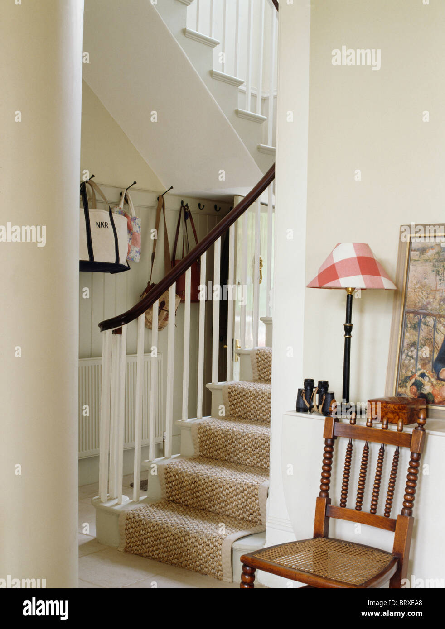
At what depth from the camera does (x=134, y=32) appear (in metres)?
3.59

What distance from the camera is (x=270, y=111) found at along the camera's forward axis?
4.45 m

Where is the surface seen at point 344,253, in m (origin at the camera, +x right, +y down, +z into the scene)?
(0.43, -0.21, 2.16)

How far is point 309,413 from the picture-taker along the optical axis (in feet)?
7.53

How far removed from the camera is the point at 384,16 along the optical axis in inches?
91.3

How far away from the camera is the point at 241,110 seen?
3.96 metres

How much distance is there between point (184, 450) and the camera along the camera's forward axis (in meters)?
3.42

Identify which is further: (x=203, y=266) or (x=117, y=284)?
(x=117, y=284)

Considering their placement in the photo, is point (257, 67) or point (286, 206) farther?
point (257, 67)

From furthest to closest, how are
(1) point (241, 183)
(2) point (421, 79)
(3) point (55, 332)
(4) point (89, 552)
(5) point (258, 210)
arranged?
(1) point (241, 183) → (5) point (258, 210) → (4) point (89, 552) → (2) point (421, 79) → (3) point (55, 332)

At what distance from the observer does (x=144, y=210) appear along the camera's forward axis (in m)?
4.55

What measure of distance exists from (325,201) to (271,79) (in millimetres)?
2191

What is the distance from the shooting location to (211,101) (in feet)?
12.6

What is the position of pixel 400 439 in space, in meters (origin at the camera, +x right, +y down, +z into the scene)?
(0.58, 0.41, 1.98)

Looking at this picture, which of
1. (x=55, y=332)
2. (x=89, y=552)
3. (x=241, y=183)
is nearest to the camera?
(x=55, y=332)

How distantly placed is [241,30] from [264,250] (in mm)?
1903

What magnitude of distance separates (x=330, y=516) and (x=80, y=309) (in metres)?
2.54

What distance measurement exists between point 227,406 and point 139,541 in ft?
2.97

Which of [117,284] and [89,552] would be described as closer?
[89,552]

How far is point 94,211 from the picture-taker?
378 cm

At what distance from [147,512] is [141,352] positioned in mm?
812

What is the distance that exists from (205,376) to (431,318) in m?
3.12

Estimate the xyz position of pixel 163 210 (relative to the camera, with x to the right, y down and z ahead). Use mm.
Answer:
(-438, -777, 4566)
